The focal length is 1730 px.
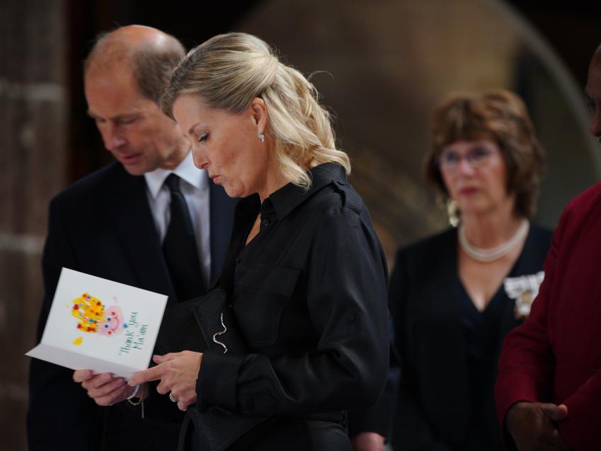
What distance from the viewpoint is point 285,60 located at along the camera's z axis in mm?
4672

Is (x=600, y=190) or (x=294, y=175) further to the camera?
(x=600, y=190)

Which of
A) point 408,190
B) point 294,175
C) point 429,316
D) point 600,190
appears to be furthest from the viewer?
point 408,190

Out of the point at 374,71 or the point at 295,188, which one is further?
the point at 374,71

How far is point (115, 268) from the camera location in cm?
520

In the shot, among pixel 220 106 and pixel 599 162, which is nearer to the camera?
pixel 220 106

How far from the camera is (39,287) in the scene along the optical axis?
9.10m

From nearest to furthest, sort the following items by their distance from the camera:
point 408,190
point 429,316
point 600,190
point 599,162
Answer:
1. point 600,190
2. point 429,316
3. point 599,162
4. point 408,190

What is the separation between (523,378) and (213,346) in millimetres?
997

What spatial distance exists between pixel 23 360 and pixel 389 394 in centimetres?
412

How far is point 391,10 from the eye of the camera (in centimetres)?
1725

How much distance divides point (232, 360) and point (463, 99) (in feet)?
11.8

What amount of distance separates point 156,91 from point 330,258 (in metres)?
1.72

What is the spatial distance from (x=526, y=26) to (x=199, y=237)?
4623mm

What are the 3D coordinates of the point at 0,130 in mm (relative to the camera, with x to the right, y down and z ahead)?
(-1579, -502, 9096)

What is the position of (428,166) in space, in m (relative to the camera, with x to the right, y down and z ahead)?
(0.56, -0.26, 7.54)

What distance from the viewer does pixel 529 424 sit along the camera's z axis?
437cm

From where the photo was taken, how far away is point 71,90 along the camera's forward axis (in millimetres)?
9144

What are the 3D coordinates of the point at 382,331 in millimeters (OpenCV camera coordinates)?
(185, 238, 3891)

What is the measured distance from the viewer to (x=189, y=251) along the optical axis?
17.0 feet

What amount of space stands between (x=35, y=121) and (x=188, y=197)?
386cm

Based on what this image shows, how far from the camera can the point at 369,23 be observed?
17299mm

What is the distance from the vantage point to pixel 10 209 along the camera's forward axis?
9.07 meters
